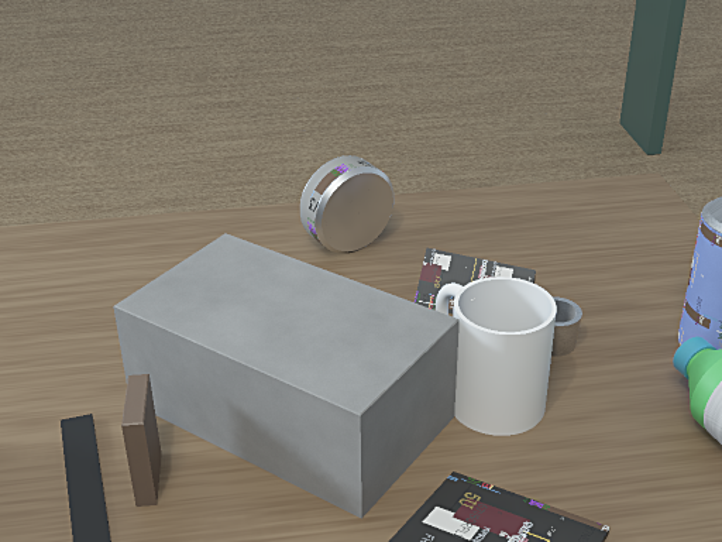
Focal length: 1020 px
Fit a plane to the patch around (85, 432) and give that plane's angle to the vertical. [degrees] Approximately 90°
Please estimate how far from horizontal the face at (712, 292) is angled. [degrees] Approximately 90°
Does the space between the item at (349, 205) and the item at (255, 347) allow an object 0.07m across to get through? Yep
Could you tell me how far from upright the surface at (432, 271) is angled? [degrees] Approximately 36°
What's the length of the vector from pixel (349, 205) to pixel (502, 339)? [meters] Approximately 0.27m
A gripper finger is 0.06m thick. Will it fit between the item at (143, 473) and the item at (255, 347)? Nope
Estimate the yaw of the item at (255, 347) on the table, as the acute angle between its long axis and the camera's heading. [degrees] Approximately 55°
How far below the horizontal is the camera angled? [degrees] Approximately 33°
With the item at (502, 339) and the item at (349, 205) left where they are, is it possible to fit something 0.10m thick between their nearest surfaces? Yep
